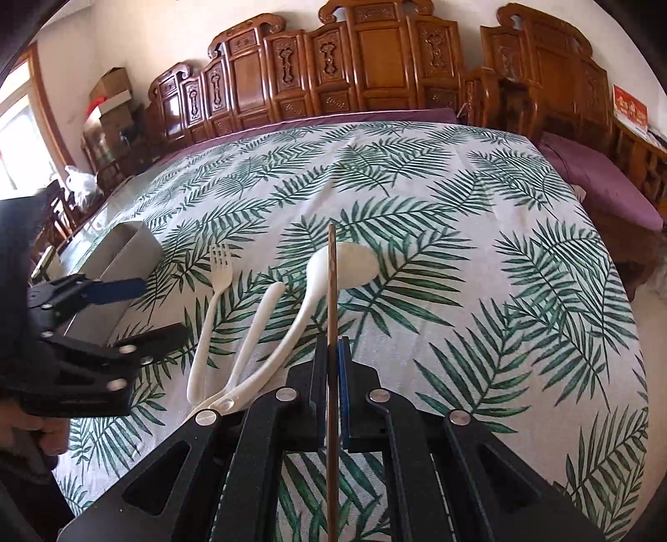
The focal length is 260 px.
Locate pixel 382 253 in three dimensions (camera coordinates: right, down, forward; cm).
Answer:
(4.3, -2.4, 21.4)

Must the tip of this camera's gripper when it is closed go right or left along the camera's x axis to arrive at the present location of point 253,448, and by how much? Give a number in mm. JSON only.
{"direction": "left", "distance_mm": 22}

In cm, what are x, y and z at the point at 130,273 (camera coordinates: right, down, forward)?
(-24.2, -0.9, 23.8)

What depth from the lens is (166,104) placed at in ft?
3.986

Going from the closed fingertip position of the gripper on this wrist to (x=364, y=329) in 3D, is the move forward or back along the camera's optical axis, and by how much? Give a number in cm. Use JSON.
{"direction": "forward", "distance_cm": 4.3}

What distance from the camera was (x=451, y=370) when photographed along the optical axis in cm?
14.0

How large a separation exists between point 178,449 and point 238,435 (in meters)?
0.021

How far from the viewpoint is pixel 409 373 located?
14.6cm

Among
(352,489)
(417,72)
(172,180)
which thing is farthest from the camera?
(417,72)

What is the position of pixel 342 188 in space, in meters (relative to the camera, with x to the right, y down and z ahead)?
(0.012, -0.114, 0.299)

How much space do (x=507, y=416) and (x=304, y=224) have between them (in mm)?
246

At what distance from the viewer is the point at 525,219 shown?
0.212 meters

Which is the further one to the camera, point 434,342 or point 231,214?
point 231,214

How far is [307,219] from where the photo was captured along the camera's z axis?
0.268 meters

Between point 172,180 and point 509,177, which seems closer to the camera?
point 509,177

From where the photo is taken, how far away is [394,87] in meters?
0.857

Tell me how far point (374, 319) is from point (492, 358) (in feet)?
0.285

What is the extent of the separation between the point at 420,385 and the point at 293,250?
162 mm

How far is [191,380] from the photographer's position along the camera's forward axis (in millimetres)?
159

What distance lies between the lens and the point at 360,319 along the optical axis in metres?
0.178

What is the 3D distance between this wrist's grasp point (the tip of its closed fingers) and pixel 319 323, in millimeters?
54

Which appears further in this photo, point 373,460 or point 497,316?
point 497,316

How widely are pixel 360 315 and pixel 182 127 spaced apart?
1.880m

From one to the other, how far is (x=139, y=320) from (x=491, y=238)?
369 mm

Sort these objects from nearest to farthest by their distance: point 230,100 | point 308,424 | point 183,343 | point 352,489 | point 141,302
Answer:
point 308,424 → point 352,489 → point 183,343 → point 141,302 → point 230,100

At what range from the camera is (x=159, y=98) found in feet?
3.915

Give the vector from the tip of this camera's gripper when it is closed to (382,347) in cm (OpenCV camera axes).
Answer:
(3.2, 0.6, 3.2)
